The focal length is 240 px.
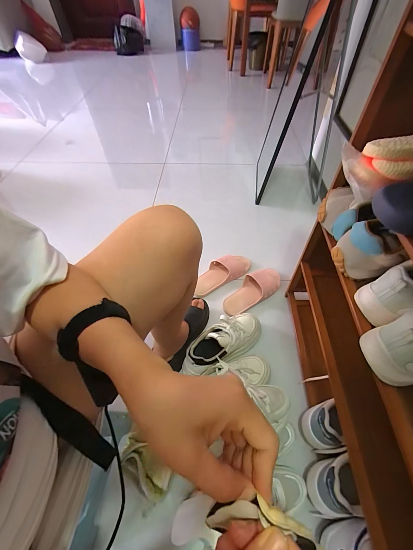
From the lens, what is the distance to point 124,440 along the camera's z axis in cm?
57.2

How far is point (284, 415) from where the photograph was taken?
0.495 m

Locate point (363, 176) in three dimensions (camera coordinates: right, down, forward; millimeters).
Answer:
(224, -140, 328)

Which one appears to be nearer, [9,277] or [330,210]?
[9,277]

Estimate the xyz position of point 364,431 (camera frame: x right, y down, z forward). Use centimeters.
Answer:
(32.4, 31.9, 47.3)

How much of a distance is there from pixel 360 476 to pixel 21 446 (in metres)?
0.567

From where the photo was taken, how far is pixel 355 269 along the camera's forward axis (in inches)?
16.42

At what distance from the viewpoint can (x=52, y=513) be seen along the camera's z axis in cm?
36.3

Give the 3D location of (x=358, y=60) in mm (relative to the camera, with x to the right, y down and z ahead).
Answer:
(572, -804, 872)

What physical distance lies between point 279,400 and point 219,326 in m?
0.219

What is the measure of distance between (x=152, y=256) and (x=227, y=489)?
0.772 feet

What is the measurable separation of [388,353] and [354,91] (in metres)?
1.151

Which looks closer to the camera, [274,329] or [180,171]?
[274,329]

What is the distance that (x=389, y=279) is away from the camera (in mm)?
339

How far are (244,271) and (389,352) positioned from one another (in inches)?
22.73

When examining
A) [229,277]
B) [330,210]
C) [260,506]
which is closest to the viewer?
[260,506]

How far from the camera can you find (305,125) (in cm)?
108.2

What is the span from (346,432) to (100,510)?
1.750 feet

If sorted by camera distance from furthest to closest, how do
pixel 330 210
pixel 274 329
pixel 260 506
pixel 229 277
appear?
pixel 229 277, pixel 274 329, pixel 330 210, pixel 260 506

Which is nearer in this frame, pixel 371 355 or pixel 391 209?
pixel 391 209

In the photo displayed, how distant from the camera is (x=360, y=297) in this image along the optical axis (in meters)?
0.383

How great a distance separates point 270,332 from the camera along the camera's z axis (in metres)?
0.762

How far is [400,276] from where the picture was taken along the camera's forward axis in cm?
32.0
